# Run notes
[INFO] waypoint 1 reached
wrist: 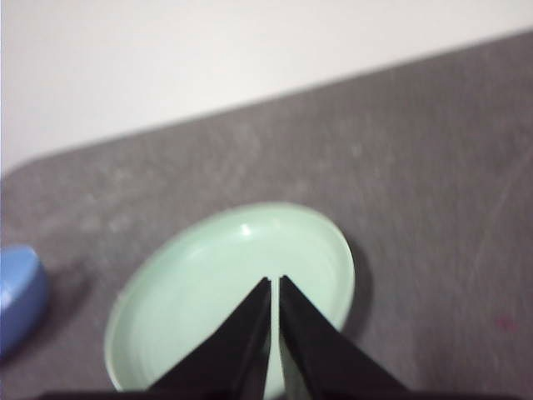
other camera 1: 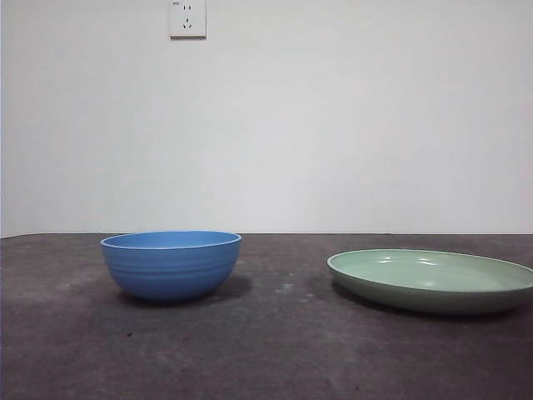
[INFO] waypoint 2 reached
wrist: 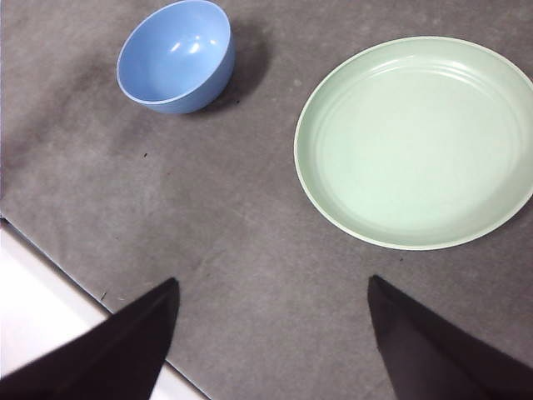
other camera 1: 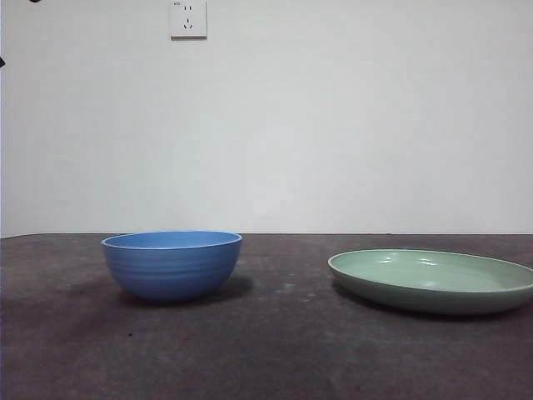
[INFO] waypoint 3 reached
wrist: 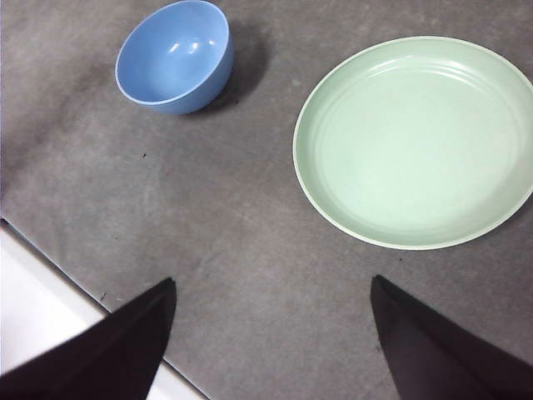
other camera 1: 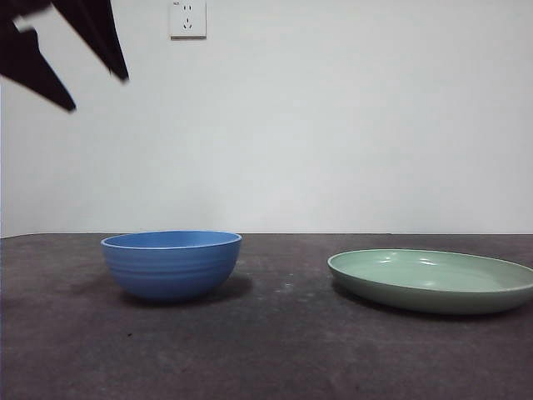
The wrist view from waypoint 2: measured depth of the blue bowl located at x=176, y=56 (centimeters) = 45
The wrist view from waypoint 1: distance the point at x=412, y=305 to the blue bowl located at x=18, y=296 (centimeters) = 33
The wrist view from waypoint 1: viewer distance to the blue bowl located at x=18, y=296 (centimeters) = 33
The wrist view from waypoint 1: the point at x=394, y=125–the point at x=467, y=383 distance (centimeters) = 34
